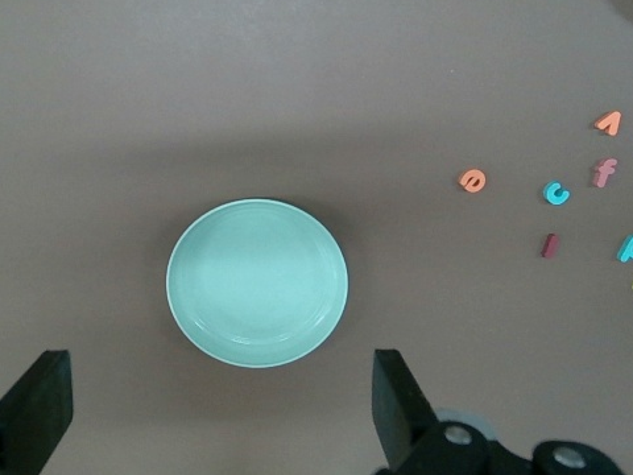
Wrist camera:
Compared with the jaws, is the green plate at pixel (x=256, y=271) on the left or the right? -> Right, judging by the image.
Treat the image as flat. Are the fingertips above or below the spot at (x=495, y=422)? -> The fingertips appear above the spot at (x=495, y=422) in the image.
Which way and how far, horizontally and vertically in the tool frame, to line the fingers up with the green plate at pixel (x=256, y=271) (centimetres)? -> You'd move 1.0 cm right and 8.9 cm down.
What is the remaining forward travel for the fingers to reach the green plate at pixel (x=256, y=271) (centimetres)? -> I'd say 40.2 cm.
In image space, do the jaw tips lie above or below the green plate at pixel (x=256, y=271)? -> The jaw tips appear below the green plate at pixel (x=256, y=271) in the picture.
